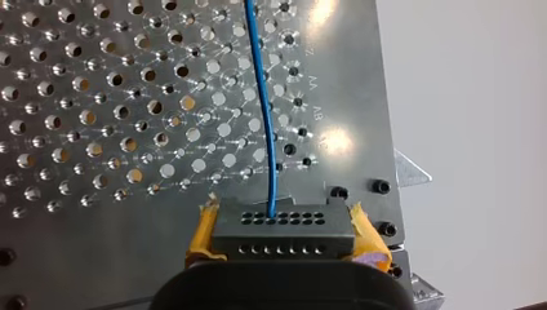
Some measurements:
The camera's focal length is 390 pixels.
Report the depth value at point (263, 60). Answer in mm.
249 mm

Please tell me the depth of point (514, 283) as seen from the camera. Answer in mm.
330 mm

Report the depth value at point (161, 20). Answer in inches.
9.4 in

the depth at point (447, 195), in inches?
11.8 in

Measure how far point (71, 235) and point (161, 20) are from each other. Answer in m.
0.144 m

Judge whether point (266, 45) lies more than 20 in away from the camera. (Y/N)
N

